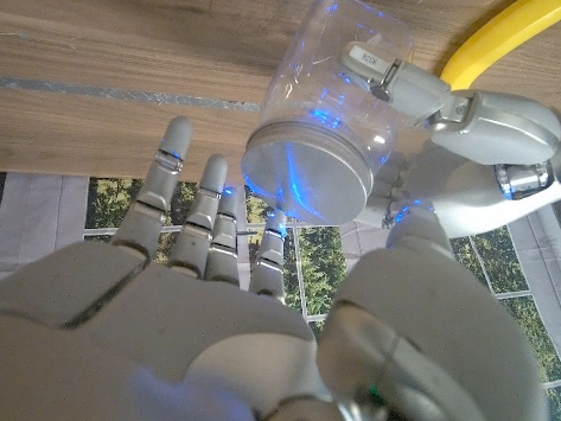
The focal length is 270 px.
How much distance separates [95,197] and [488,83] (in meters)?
0.695

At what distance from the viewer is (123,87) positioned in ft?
1.081

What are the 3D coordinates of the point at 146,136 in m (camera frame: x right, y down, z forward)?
(-0.219, -0.110, 0.426)

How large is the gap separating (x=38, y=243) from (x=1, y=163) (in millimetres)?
147

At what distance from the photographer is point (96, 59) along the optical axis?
29.2 centimetres

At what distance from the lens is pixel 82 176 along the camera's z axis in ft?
1.729

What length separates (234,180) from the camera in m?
0.597

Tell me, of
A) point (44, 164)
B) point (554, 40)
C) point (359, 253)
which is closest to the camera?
point (554, 40)

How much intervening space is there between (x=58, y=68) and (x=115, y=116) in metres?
0.085

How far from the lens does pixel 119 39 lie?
10.76 inches

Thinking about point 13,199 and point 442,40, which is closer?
point 442,40

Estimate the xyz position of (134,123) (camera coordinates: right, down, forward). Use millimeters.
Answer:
(-221, -120, 394)

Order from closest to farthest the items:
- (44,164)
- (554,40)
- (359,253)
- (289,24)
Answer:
(289,24)
(554,40)
(44,164)
(359,253)

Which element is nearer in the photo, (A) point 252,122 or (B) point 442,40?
(B) point 442,40

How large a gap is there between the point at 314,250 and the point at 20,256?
58.7 cm

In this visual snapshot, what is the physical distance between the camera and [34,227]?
489 mm

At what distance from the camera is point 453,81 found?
0.328 m

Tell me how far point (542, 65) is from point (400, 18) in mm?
225

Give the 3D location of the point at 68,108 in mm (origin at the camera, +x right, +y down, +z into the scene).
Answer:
(-293, -129, 355)

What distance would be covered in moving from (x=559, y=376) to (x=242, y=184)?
871mm

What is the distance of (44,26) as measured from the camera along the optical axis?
0.834 ft

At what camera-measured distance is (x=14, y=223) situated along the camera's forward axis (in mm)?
483

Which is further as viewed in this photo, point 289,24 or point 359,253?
point 359,253
